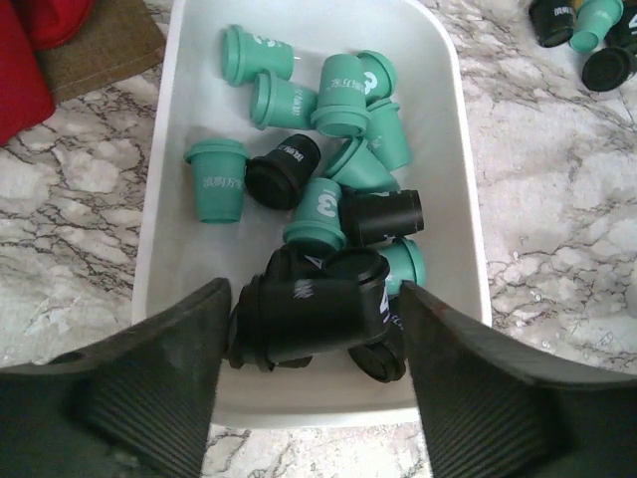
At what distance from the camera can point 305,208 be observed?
0.719 ft

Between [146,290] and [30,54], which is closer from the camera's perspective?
[146,290]

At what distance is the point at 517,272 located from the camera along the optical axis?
27.9 centimetres

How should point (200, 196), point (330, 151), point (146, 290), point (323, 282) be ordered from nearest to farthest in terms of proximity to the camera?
point (146, 290) < point (323, 282) < point (200, 196) < point (330, 151)

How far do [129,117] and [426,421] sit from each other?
0.234 m

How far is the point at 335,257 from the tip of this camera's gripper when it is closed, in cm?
5.3

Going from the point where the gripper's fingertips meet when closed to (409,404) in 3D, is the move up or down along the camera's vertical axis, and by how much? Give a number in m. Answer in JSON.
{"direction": "down", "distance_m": 0.054}

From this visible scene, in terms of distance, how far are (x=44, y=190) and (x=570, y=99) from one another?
0.413 m

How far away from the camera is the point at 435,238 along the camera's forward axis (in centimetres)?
22.6

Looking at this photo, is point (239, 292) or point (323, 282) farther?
point (239, 292)

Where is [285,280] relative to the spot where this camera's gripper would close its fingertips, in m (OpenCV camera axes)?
(-0.010, 0.002, 0.049)

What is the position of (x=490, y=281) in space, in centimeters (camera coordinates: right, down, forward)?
(12.0, 2.9, 27.1)

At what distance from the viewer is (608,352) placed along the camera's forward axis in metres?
0.279

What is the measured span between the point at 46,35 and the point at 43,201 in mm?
95

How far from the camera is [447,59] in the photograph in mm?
233

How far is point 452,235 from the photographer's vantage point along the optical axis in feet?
0.701

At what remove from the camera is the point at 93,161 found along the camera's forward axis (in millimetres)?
226

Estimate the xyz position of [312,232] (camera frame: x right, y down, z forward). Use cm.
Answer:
(-0.3, -0.4, 21.0)

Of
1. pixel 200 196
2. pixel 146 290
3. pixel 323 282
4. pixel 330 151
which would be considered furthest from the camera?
pixel 330 151

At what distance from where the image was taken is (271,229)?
0.783 feet

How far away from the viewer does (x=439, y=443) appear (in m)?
0.098

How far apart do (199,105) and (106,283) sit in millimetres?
119

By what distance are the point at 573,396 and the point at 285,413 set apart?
0.126 meters

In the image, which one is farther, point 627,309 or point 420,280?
point 627,309

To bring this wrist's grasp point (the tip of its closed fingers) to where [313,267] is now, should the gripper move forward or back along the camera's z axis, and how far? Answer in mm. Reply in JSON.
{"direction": "forward", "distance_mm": 58}

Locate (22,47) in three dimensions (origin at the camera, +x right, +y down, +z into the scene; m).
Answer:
(-0.154, -0.101, 0.201)

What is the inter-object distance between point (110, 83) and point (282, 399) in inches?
8.47
